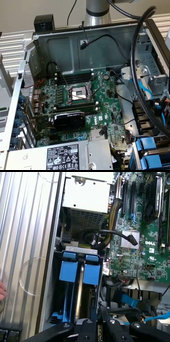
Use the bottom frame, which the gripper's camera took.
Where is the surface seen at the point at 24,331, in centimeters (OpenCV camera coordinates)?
(-14.3, 17.6, 32.5)

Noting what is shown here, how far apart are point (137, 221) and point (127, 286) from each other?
166 millimetres

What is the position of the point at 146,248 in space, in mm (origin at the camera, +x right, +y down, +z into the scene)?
(153, -22, 342)

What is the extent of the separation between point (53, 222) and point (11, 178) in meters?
0.289

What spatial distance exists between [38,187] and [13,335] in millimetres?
361

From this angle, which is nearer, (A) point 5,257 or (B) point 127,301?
(B) point 127,301

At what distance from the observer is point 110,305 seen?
0.246 meters

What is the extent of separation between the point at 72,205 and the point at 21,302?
0.267 meters

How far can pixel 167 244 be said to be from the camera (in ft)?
1.081

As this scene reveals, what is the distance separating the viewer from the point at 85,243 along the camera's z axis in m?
0.312

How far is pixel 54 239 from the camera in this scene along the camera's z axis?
0.178 meters

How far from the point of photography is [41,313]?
166 millimetres

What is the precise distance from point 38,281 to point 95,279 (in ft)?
0.657

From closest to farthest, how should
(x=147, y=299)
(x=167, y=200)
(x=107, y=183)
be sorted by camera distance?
1. (x=107, y=183)
2. (x=147, y=299)
3. (x=167, y=200)

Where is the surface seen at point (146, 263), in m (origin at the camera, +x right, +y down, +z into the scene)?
(0.150, 0.015, 0.337)

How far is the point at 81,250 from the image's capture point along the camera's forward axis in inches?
7.58

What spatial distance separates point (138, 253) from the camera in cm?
33.9

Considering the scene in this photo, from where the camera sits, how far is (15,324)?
326 mm

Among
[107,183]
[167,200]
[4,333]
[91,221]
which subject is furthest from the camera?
[167,200]

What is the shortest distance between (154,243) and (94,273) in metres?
0.229

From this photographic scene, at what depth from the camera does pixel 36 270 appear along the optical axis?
344 mm

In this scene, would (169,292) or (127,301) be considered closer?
(127,301)
